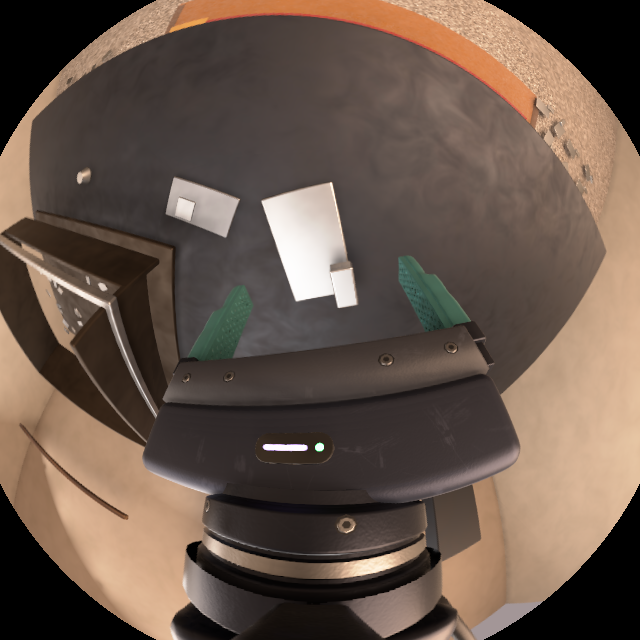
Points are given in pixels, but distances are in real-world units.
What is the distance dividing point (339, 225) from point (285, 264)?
9.1 centimetres

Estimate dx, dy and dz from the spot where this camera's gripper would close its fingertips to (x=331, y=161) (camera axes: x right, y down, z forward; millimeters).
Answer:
(13, -158, 56)

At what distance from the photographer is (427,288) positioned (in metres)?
0.102

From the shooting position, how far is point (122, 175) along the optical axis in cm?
17.9

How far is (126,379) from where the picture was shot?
20.9 cm

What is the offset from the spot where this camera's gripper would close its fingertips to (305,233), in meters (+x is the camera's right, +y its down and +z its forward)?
(-0.019, -0.083, 0.110)

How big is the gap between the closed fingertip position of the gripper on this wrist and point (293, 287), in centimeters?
16.8

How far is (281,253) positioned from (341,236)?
83 millimetres

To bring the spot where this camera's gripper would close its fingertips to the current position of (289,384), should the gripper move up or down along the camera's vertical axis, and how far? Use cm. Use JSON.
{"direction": "down", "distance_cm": 4.6}

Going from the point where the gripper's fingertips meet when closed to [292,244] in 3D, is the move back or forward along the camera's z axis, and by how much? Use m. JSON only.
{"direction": "forward", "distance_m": 0.120}

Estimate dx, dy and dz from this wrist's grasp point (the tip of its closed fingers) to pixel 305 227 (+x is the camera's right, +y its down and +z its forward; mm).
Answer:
(-19, -89, 105)

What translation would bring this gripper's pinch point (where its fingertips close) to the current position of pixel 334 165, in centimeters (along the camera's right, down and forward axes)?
(1.6, -15.4, 5.9)

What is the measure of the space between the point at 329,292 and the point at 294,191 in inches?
5.97

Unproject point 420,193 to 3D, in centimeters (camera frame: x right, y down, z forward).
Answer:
(12.8, -16.1, 22.3)

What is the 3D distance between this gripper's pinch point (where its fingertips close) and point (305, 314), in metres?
0.204

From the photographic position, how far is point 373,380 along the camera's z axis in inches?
2.17

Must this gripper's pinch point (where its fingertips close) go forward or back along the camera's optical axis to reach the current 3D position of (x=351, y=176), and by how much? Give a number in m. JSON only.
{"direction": "forward", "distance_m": 0.067}

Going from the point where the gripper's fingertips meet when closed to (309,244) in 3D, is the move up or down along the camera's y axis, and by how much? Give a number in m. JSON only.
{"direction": "up", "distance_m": 0.071}

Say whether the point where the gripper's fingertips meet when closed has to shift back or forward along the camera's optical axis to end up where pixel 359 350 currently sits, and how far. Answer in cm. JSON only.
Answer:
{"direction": "back", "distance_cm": 8.6}

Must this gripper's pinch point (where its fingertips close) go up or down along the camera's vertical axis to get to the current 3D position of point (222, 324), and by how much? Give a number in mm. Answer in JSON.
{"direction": "down", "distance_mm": 30}
